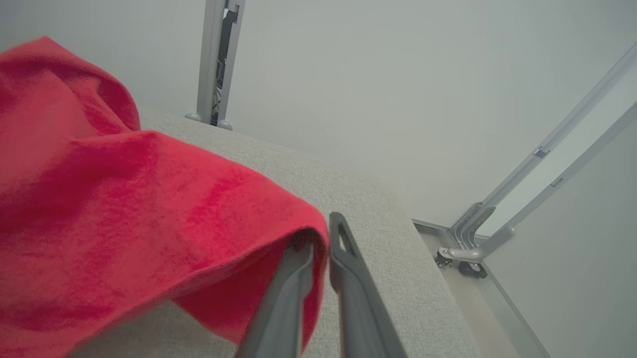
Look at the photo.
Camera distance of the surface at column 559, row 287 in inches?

Its depth is about 23.7 in.

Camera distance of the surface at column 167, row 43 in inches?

Its depth is about 20.1 in.

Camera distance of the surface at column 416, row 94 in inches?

Its depth is about 25.2 in.

